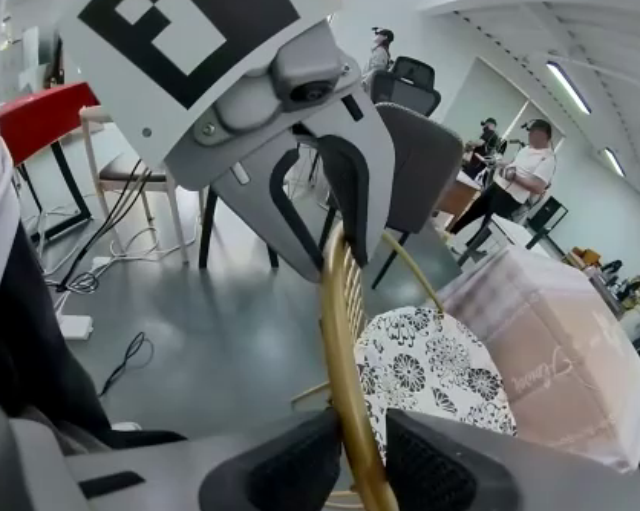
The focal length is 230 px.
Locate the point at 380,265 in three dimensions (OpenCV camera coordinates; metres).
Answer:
(0.357, 0.054, 1.342)

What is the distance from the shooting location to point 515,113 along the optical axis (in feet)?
10.682

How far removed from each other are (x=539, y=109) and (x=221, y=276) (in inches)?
231.59

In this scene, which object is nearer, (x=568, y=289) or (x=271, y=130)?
(x=271, y=130)

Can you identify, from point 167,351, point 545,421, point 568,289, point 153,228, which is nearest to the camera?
point 545,421

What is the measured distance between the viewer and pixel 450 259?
1.659m

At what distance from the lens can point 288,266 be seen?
1.145 m

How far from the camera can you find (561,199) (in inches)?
139.71

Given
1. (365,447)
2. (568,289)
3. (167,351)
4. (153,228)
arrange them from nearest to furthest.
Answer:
1. (365,447)
2. (568,289)
3. (167,351)
4. (153,228)

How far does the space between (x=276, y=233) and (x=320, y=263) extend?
3.6 cm

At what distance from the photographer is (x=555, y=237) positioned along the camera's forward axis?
12.117ft

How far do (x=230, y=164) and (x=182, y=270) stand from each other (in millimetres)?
1068

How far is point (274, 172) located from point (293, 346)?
0.825 meters

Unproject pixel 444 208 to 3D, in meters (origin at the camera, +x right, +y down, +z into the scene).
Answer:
(1.201, -0.496, 2.072)

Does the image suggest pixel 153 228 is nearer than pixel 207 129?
No

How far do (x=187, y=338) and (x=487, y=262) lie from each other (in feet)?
3.378

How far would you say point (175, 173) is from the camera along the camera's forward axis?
106 millimetres

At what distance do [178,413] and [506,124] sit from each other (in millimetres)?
5794

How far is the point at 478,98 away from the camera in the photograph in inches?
126.94

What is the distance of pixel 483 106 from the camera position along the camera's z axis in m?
3.290

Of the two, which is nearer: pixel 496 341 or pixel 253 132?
pixel 253 132

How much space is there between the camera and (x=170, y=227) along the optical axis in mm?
1192

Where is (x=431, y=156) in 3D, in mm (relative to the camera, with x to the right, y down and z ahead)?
(315, -303, 621)
